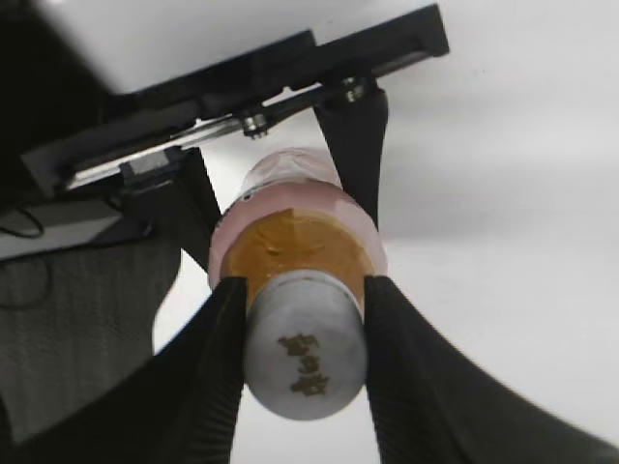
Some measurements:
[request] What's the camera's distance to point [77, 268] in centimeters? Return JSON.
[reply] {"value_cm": 90.5}
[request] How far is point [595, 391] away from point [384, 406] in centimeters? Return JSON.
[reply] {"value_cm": 34.9}
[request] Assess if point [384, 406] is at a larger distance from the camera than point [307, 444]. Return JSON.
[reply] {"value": false}
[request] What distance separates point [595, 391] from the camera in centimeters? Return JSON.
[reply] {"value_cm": 36.3}
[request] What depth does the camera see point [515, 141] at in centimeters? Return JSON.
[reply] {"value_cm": 32.2}
